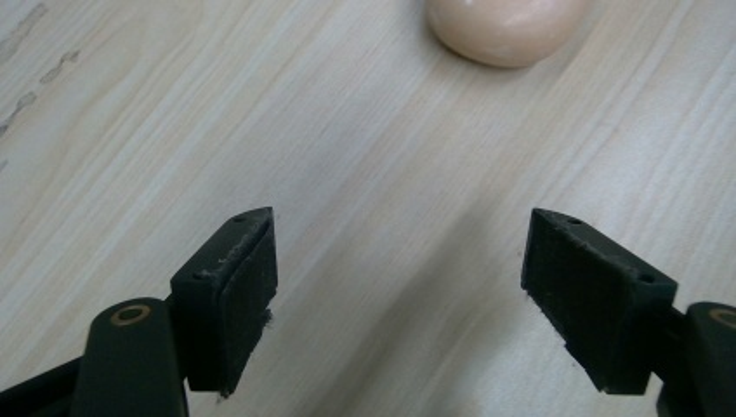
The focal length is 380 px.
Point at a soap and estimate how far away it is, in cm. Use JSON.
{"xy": [504, 32], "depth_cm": 11.8}
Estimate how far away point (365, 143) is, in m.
0.136
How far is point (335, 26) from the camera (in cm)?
14.5
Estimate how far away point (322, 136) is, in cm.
13.7
